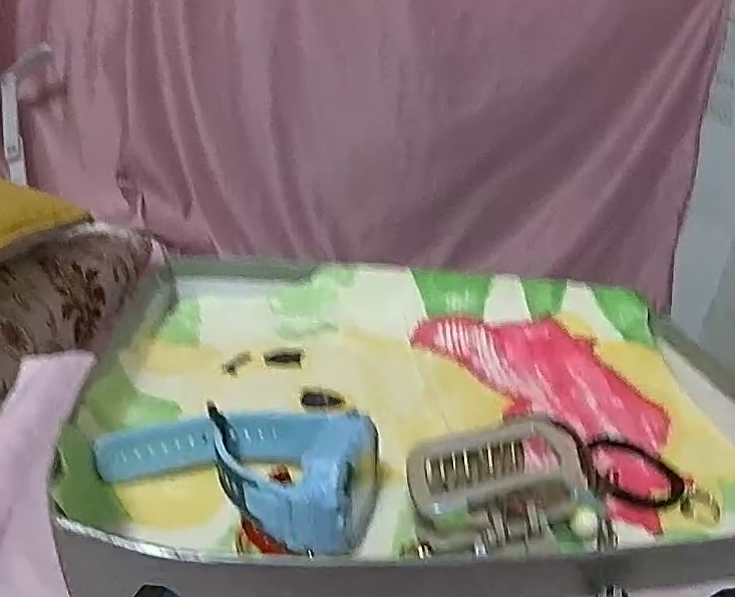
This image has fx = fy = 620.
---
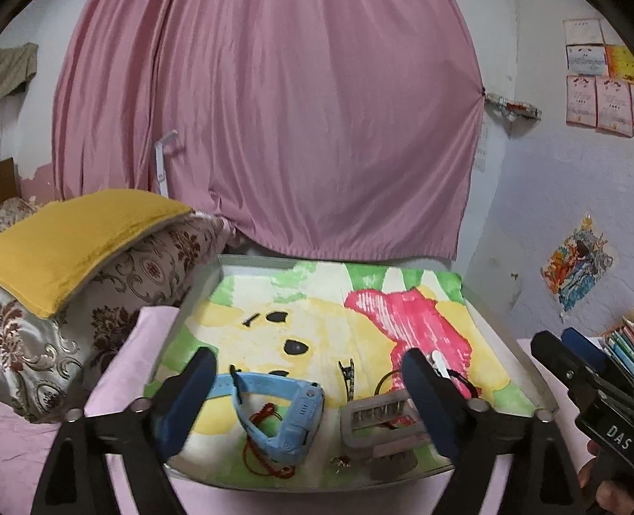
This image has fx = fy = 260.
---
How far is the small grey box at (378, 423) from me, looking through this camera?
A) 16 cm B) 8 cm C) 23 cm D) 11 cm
A
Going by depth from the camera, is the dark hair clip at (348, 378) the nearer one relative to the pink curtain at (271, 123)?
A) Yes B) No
A
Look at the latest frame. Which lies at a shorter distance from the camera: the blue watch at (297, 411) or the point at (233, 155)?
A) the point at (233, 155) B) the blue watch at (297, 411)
B
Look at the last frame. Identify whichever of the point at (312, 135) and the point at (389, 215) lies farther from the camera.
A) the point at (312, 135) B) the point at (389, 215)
B
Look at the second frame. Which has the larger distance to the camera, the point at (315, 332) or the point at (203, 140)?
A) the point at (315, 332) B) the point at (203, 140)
B
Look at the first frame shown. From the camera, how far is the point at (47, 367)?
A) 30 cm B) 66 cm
A
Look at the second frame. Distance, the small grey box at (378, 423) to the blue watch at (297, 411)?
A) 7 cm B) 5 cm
A
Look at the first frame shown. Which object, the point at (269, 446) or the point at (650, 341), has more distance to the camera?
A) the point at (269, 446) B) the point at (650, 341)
B
